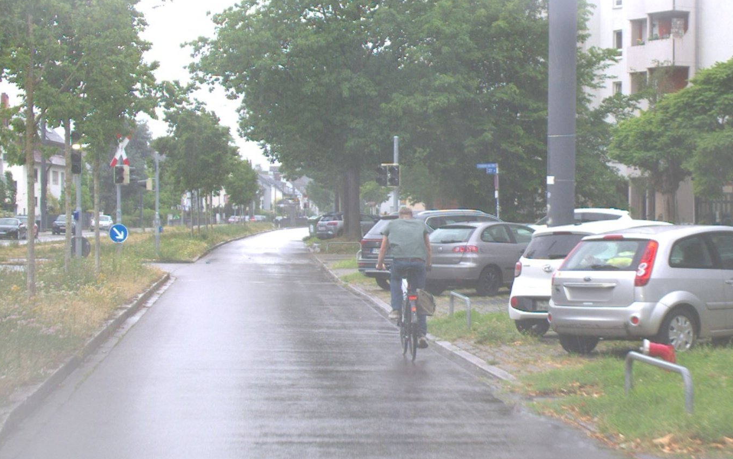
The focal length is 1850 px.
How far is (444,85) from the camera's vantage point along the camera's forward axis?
73.3m

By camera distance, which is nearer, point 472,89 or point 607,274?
point 607,274

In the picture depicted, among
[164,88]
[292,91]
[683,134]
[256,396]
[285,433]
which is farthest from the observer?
[292,91]

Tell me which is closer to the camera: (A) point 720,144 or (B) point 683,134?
(A) point 720,144

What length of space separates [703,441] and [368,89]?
65426 mm

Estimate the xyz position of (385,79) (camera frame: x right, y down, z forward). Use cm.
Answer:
(76, -596, 7414)

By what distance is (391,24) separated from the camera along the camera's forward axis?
7370cm

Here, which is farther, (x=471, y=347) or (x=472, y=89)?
(x=472, y=89)

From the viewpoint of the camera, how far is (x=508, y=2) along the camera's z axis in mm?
75479

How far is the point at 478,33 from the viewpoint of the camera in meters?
73.1

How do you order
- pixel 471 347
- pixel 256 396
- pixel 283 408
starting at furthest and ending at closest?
pixel 471 347, pixel 256 396, pixel 283 408

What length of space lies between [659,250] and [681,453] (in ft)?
26.8

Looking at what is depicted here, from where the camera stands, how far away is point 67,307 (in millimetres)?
21855

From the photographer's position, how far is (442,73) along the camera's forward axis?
73312 mm

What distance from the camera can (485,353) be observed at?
20743 mm

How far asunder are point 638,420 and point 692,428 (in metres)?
0.74

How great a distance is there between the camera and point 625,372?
56.4 ft

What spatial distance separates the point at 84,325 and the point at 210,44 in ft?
197

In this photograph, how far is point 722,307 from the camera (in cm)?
2026

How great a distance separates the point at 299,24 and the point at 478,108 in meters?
8.34

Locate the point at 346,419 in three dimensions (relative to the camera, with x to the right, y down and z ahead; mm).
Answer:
(-152, 1426, 13985)

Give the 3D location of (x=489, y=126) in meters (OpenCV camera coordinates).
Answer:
(5.14, -4.28, 77.42)

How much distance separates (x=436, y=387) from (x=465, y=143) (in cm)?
5754
